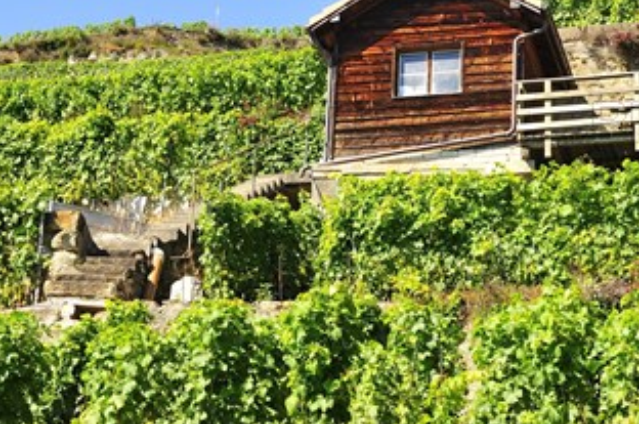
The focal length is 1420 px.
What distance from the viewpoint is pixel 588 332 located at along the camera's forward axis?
1566cm

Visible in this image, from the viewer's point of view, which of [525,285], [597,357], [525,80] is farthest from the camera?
[525,80]

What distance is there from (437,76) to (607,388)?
15.0 m

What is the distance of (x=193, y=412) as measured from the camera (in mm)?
15818

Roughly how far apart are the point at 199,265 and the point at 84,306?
3271mm

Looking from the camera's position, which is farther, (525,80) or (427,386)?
(525,80)

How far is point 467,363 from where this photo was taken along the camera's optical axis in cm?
1833

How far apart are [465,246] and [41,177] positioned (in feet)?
40.8

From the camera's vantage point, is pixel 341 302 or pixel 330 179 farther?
pixel 330 179

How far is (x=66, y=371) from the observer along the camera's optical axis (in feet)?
54.8

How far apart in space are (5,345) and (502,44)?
15388 mm

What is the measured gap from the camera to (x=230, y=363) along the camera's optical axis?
634 inches

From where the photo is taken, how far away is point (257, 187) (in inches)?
1176

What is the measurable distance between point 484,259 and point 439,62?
7724 mm

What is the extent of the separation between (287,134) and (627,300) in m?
19.5

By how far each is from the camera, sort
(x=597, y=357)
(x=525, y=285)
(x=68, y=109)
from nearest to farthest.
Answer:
(x=597, y=357)
(x=525, y=285)
(x=68, y=109)

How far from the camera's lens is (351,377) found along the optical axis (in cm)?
1605

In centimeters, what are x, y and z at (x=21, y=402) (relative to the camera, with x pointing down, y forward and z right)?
(218, 1649, -341)

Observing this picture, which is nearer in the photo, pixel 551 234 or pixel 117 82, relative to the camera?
pixel 551 234

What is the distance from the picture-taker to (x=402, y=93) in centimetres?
2945

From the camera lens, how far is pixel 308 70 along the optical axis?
39.9 metres

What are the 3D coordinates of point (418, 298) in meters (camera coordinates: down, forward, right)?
(1.34, 22.12, 1.55)

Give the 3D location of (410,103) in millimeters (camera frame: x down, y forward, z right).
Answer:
(-2233, 29133, 1875)
